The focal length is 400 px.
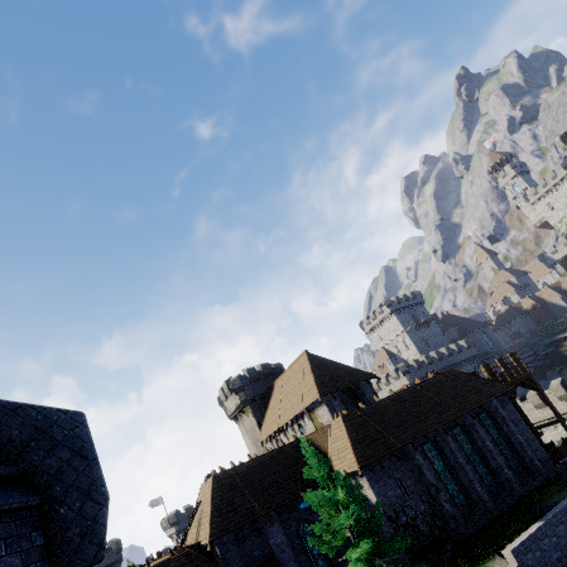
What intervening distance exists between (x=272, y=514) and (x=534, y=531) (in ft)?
44.0

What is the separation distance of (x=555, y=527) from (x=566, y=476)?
775cm

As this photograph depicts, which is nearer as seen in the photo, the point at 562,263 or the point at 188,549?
the point at 188,549

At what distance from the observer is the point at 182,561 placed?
18.2 m

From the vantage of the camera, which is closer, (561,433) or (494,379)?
(494,379)

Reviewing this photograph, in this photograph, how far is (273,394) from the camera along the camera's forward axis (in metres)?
47.1

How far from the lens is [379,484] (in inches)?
920

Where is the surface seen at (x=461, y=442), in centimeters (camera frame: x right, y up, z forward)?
(1189, -1092, 2756)

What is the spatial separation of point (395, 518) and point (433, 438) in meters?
6.19

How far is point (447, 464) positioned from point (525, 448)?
6.96 meters

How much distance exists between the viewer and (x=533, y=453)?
94.6ft

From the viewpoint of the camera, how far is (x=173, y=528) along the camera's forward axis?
6224 cm

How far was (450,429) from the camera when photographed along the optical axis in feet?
90.1

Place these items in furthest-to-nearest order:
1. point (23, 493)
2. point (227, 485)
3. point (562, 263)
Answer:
point (562, 263) > point (227, 485) > point (23, 493)

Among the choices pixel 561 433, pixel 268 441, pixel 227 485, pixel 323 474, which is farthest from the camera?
pixel 561 433

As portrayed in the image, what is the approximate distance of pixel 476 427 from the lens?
28253mm

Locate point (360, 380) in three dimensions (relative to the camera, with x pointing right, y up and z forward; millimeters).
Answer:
(7042, -9341, 37932)

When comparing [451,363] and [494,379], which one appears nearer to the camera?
[494,379]

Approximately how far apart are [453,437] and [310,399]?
513 inches

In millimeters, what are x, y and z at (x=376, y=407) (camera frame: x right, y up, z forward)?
(6377, -8778, 28085)

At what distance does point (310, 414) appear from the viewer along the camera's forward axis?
37.7m

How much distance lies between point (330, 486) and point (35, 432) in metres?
17.9

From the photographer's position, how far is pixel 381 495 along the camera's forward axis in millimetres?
23004
